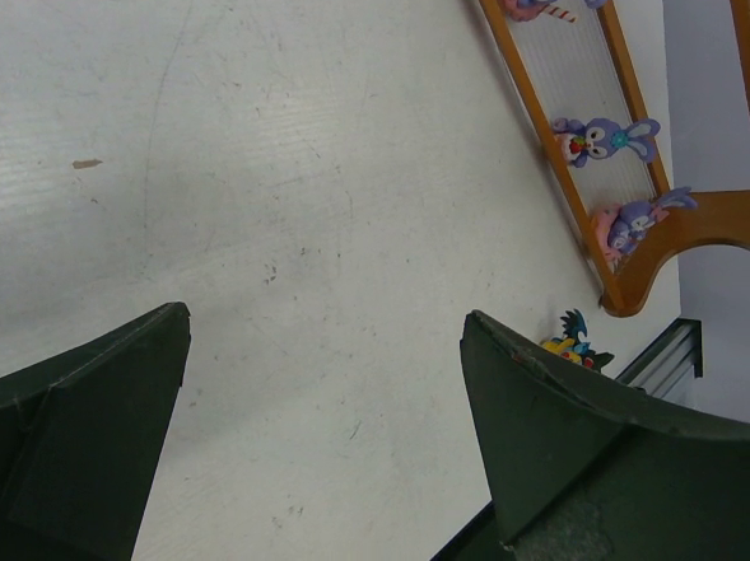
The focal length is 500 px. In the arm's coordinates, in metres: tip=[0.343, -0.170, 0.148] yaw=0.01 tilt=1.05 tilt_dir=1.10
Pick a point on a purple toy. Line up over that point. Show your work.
Purple toy: at (599, 140)
Spot straight below the gripper: (167, 292)
Error right in the picture ≈ 0.362 m
Error up in the picture ≈ 0.123 m
Picture right, in the arm's axes = (cos(yaw), sin(yaw)) = (cos(0.01), sin(0.01)) = (1.000, 0.010)
Picture up, in the arm's axes = (-sin(yaw), cos(yaw)) = (-0.010, 1.000)
Move = error right × picture right + error up × picture up = 0.362 × (1.000, 0.010) + 0.123 × (-0.010, 1.000) = (0.361, 0.127) m
Target = tip + move = (0.343, -0.170) + (0.361, 0.127) = (0.704, -0.043) m
Distance to move = √(0.361² + 0.127²) = 0.383 m
Lined up to begin with (within 0.02 m)? 0.383 ≥ 0.02, so no
